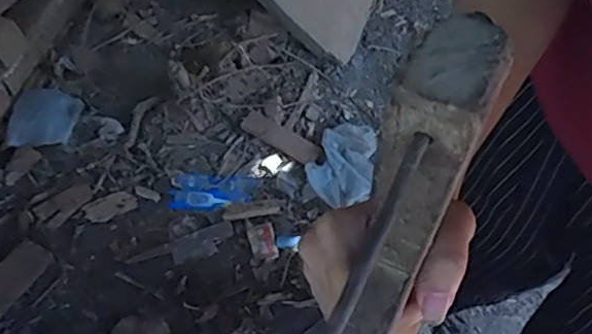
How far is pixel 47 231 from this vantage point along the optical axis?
1329mm

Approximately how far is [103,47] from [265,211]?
0.62m

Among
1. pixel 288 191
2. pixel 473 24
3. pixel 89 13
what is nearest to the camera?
pixel 473 24

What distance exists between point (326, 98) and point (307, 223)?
13.83 inches

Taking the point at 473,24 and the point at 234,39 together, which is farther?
the point at 234,39

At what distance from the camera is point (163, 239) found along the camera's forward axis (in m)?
1.31

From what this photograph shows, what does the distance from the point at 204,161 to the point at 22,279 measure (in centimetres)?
44.2

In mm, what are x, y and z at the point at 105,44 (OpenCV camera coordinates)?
(-474, -308, 1574)

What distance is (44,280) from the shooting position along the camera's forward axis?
4.181ft

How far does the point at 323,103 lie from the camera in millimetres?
1514

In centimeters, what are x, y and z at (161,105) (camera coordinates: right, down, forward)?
(-31.7, -14.7, 148.1)

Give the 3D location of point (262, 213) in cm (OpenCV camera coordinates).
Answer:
(-7.0, 10.2, 134.3)

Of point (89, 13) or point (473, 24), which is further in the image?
point (89, 13)

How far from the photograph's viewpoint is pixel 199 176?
1.39 m

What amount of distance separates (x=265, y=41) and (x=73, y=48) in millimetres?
482

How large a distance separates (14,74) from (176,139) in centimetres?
39.0

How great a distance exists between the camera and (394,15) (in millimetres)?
1658

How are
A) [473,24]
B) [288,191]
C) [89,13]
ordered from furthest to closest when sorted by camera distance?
[89,13]
[288,191]
[473,24]

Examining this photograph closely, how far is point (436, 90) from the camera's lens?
0.14 meters

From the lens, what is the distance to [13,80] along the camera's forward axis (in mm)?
1453

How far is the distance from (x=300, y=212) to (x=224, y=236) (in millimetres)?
172

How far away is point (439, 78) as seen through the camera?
0.14 metres
